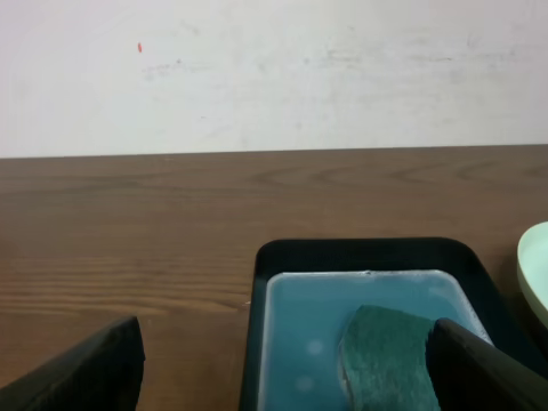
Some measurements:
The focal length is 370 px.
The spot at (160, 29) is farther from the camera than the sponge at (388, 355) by 10.7 inches.
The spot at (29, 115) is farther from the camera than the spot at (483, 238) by 7.4 inches.
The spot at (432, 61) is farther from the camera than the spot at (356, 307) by 8.7 inches.
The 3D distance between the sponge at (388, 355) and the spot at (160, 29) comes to 19.6 inches.
